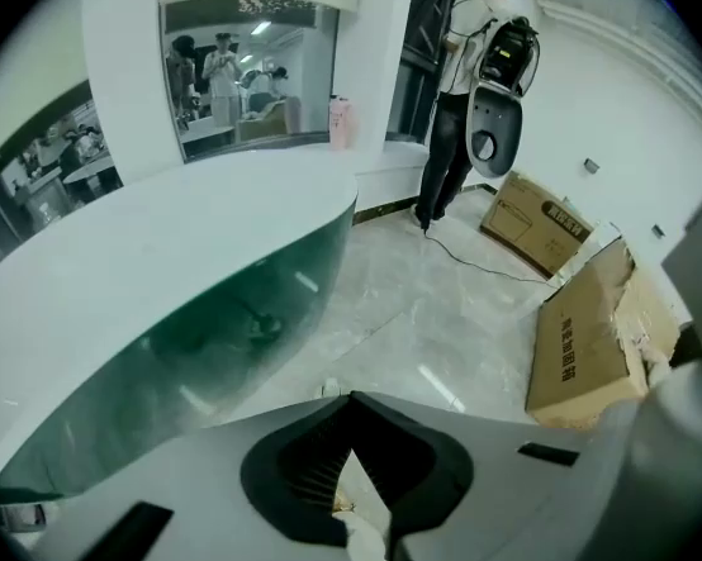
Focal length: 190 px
Q: What's the depth of the spot at pixel (x=511, y=234) in this frame, in inches?
A: ~47.9 in.
Q: What's the camera's distance to the spot at pixel (x=418, y=256), in inches?
A: ~41.9 in.
Q: State how much farther from the camera the spot at pixel (x=492, y=279) is than the spot at pixel (x=333, y=236). (Unit: inches)
A: ~28.2 in.
Q: Find which of the spot at pixel (x=485, y=408) and the spot at pixel (x=474, y=162) lies farther from the camera.
A: The spot at pixel (x=474, y=162).
